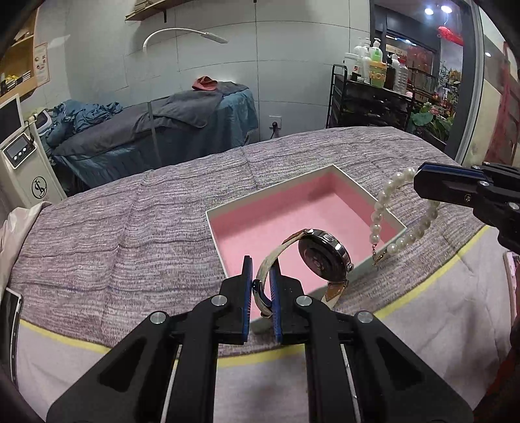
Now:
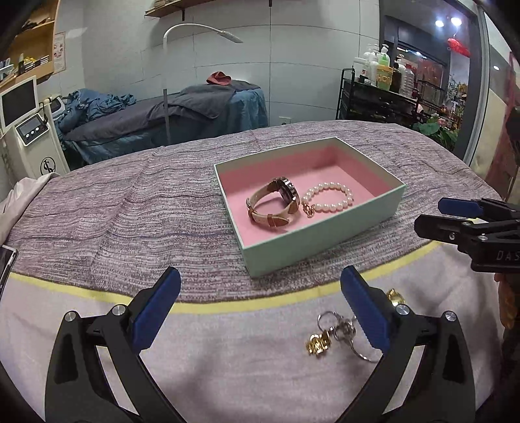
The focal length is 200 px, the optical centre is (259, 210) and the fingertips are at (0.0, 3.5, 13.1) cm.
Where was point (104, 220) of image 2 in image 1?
[102, 268]
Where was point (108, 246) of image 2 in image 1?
[113, 303]
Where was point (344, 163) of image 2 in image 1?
[342, 192]
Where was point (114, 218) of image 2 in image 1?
[112, 269]
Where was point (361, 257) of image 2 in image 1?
[358, 305]
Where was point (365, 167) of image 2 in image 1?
[365, 201]
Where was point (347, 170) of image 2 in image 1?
[345, 199]
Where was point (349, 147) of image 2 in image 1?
[349, 178]
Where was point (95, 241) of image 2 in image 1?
[98, 295]
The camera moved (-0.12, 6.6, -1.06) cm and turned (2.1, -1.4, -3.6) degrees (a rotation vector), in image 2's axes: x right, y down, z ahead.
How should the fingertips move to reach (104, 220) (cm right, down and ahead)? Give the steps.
Same point in image 1: (102, 268)
Lens distortion: too large to triangulate
Depth ≈ 23.1 cm
Right of the camera ≈ -23.0 cm
Down from the camera ≈ 1.5 cm
Offset = (right, down, depth) − fingertips = (-23.0, 1.5, 23.1) − (0.0, 3.5, 13.1) = (-23.0, -2.0, 10.0) cm
Between the fingers? no
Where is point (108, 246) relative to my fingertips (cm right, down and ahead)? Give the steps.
Same point in image 1: (113, 303)
Lens distortion: too large to triangulate
Depth ≈ 18.9 cm
Right of the camera ≈ -18.3 cm
Down from the camera ≈ 4.4 cm
Offset = (right, down, depth) − fingertips = (-18.3, 4.4, 18.9) − (0.0, 3.5, 13.1) = (-18.3, 0.9, 5.8) cm
Between the fingers? no
